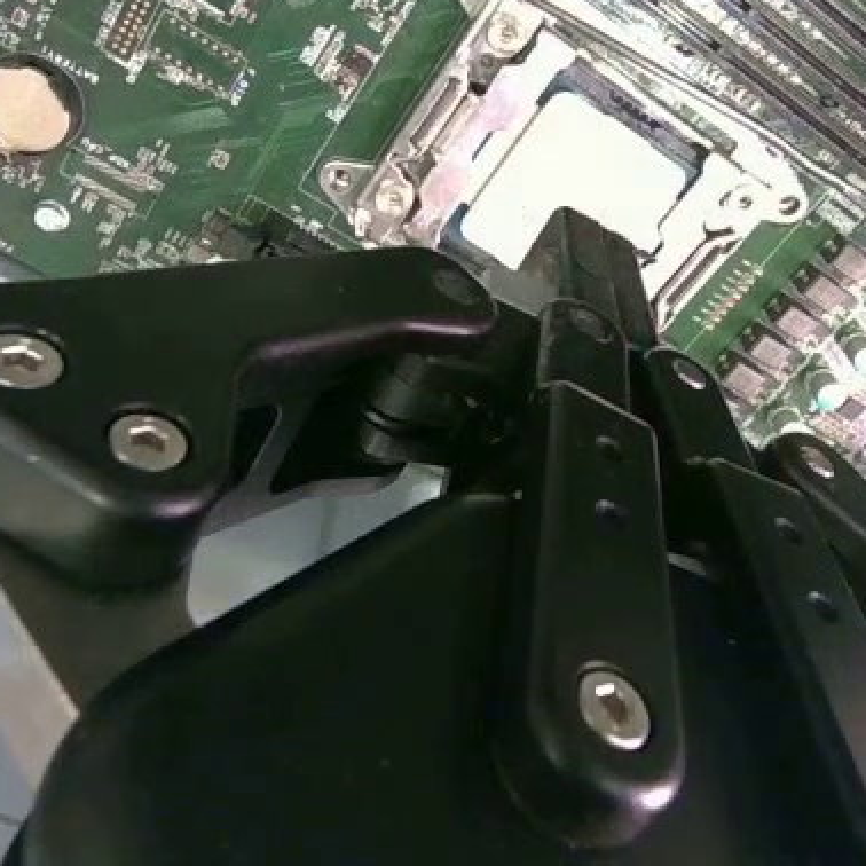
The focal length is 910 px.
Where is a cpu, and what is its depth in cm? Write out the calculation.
Location: (569, 168)
Edge pixels: (506, 156), (647, 246)
Span in pixels = √((647 − 506)² + (246 − 156)²) = 167 px
Actual span ≈ 4.2 cm
Depth = focal length × actual span / span in pixels = 910 × 4.2 / 167 = 22.9 cm
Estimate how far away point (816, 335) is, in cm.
24.6
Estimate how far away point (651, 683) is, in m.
0.067
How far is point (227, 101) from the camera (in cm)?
20.8
